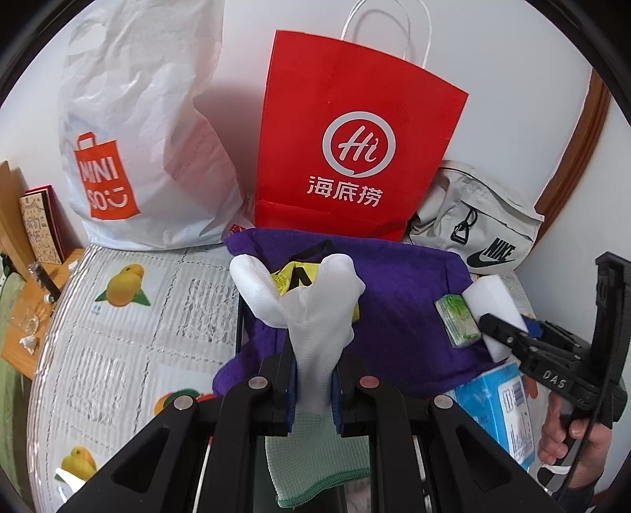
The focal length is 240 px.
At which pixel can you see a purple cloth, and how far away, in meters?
[398, 292], 0.322 meters

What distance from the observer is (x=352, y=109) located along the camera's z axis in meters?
0.212

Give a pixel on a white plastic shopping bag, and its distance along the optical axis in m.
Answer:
(145,130), 0.140 m

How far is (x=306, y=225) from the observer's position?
33.6 cm

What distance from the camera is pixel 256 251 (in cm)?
27.7

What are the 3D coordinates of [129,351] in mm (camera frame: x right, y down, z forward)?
(-194, 82, 194)

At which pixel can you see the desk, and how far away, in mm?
(118, 327), 204 mm

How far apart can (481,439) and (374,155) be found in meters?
0.282

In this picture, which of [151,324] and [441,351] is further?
[441,351]

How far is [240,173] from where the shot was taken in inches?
12.23

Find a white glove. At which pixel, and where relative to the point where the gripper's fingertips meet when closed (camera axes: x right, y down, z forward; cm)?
[311, 315], offset (0.0, -1.7, -2.9)

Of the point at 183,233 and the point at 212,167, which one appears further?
the point at 183,233

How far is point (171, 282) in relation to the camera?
0.847 ft

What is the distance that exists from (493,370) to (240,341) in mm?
282

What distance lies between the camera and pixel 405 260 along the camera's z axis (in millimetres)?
345

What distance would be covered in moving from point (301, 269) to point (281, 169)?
0.404 ft

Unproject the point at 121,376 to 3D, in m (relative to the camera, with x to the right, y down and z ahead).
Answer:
(-0.196, 0.105, 0.175)

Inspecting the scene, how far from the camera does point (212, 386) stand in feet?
0.594

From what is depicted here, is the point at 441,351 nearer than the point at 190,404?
No

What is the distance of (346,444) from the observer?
12.2 cm

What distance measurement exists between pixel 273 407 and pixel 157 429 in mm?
39
